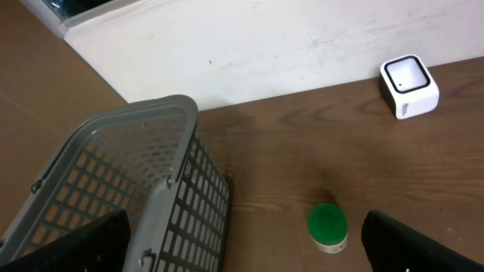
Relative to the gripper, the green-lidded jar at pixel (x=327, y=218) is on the right.
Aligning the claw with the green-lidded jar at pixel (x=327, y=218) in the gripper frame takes 0.14 meters right and 0.24 meters down.
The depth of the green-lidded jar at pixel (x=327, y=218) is 0.42 meters.
